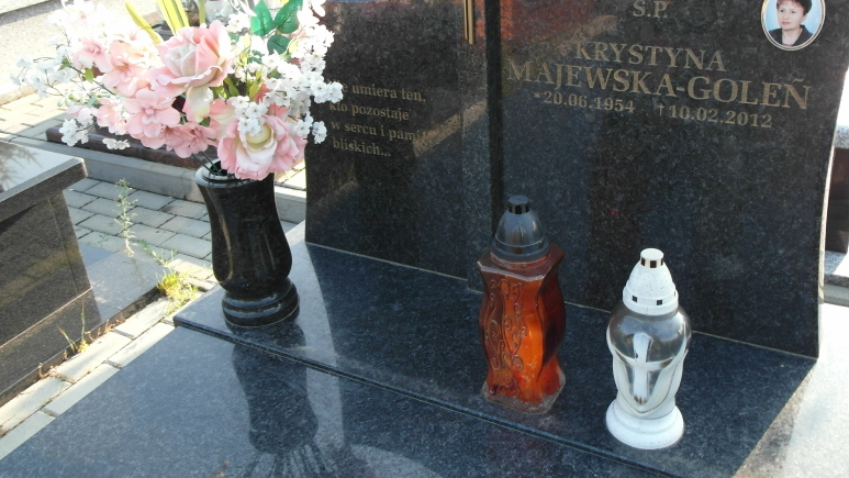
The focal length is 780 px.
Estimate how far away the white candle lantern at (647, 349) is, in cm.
113.4
